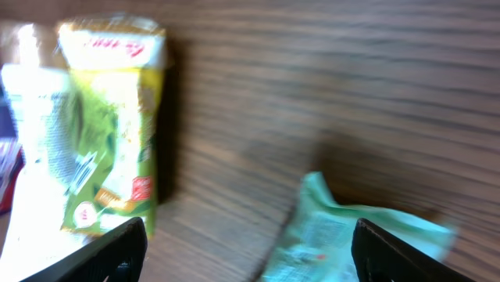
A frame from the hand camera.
[request] Should someone push the packet at pixel <112, 45> leftward, as the camera sees it, to bring it within the gripper's reach?
[reply] no
[request] In a photo editor, should I drag the packet at pixel <112, 45> right or left to bring it horizontally closer to the mint pouch at pixel <311, 257>?
[reply] right
